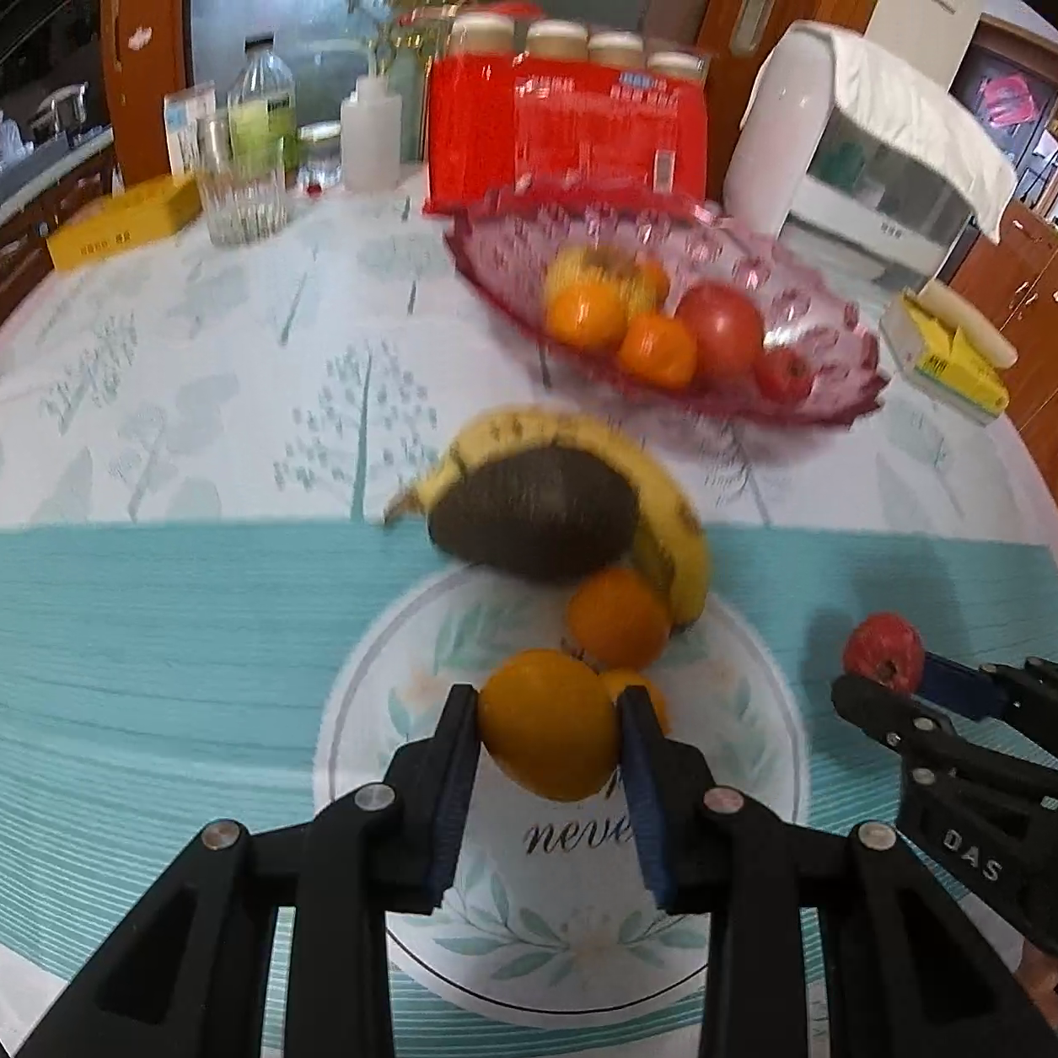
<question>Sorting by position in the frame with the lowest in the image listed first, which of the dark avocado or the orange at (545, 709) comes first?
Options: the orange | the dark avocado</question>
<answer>the orange</answer>
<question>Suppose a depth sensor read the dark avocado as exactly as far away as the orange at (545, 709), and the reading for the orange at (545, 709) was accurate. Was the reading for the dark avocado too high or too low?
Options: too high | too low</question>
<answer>too low</answer>
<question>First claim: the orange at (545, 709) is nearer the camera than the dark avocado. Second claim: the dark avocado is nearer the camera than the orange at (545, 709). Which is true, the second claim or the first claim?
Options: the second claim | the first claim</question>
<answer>the first claim</answer>
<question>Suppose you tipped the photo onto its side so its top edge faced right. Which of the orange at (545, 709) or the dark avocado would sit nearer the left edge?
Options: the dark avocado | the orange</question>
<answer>the orange</answer>
